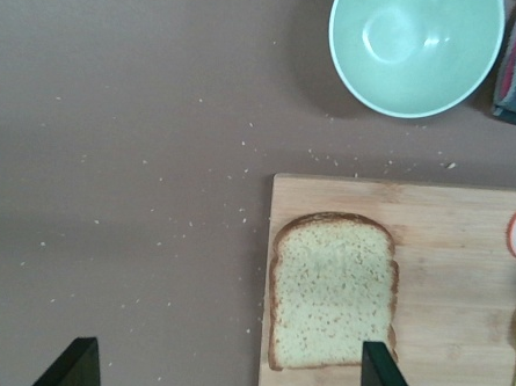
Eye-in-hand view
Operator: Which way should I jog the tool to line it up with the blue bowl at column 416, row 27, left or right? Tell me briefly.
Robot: Right, no doubt.
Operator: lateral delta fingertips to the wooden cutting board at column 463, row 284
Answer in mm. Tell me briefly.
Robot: Best guess: 190 mm right.
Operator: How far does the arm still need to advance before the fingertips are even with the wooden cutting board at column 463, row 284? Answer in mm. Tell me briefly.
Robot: Approx. 227 mm.
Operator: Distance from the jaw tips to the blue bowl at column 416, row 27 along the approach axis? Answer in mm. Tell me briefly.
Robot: 198 mm forward.
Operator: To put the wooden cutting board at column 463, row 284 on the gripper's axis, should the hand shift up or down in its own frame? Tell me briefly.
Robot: Move the gripper down.
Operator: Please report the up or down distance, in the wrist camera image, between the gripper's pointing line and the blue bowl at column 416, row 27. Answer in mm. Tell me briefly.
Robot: That's 162 mm up, gripper frame.
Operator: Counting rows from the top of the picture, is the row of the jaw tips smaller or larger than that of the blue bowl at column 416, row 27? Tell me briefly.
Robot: The row number is larger for the jaw tips.
